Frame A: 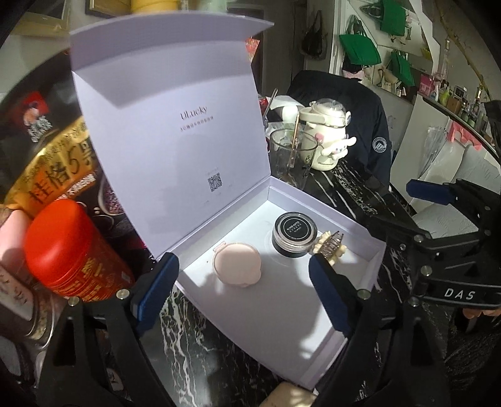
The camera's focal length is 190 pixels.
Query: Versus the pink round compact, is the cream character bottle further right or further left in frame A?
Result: right
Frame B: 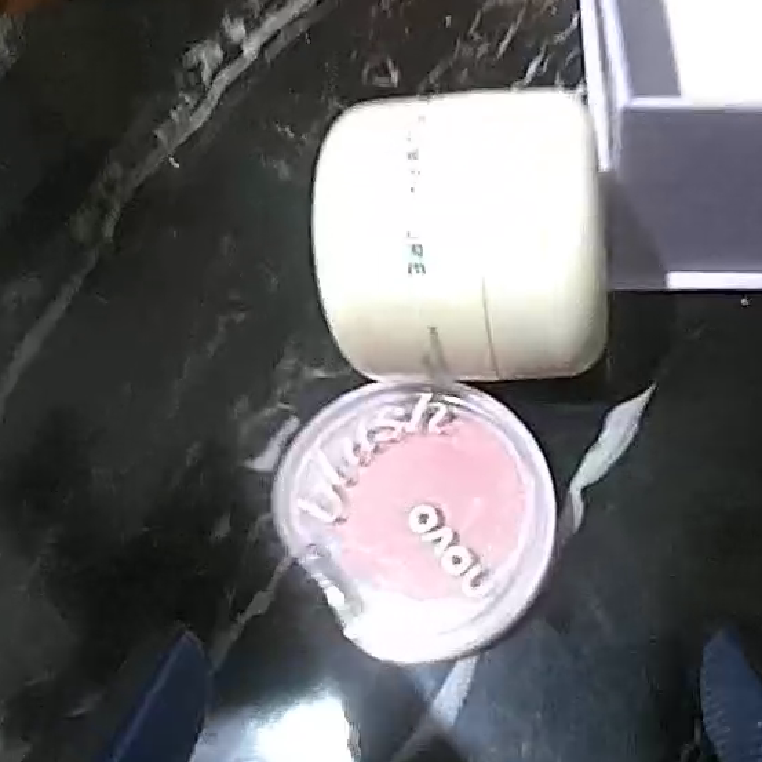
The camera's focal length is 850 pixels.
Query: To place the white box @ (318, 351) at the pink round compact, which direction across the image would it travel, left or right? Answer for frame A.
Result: left
